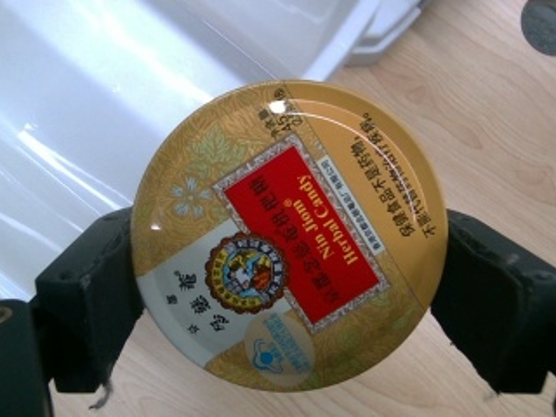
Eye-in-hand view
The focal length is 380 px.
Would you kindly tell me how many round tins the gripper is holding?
The gripper is holding one round tin.
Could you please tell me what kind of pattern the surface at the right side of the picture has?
It has a light wood-grain pattern.
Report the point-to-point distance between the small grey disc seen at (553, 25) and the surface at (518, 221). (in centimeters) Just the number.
14.3
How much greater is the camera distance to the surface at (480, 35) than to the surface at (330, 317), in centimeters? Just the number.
19.1
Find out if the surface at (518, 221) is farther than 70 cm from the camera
No.
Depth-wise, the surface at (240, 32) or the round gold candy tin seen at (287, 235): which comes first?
round gold candy tin seen at (287, 235)
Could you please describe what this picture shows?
A black gripper holds a round gold tin labelled Nin Jiom Herbal Candy above a light wood-grain surface, with a glossy white container at the upper left and part of a grey disc in the top right corner.
